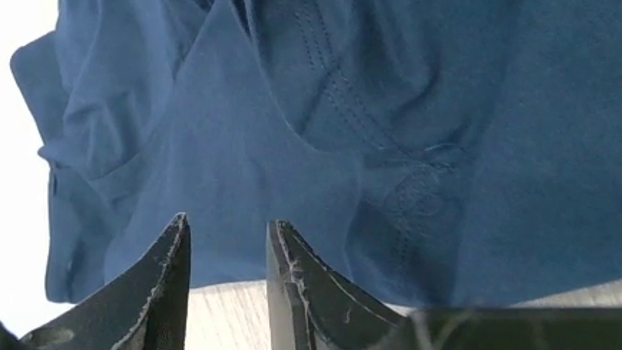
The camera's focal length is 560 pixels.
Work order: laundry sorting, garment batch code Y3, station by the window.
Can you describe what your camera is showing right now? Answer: A rumpled dark blue piece of fabric with visible stitching lies on a pale surface, with dark gripper fingers at the bottom of the view.
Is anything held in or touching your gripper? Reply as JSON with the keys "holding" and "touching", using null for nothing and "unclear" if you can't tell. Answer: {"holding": null, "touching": "unclear"}
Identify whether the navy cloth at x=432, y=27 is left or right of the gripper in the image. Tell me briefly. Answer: Right, judging by the image.
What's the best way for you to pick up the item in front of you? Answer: Pinch a raised fold or a loose edge firmly and lift slowly so it doesn't slip or snag.
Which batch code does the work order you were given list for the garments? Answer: The work order lists batch code Y3.
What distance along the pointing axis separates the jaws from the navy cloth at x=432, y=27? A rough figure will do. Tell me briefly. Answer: The navy cloth at x=432, y=27 is 5 cm ahead.
